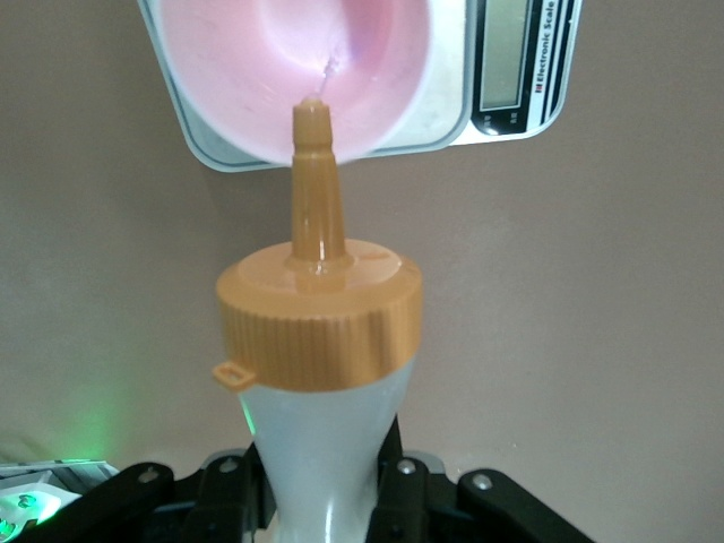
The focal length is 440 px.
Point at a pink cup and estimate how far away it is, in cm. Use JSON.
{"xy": [247, 59], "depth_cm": 16.3}
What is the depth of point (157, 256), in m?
0.308
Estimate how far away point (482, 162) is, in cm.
27.2
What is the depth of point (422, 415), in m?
0.425
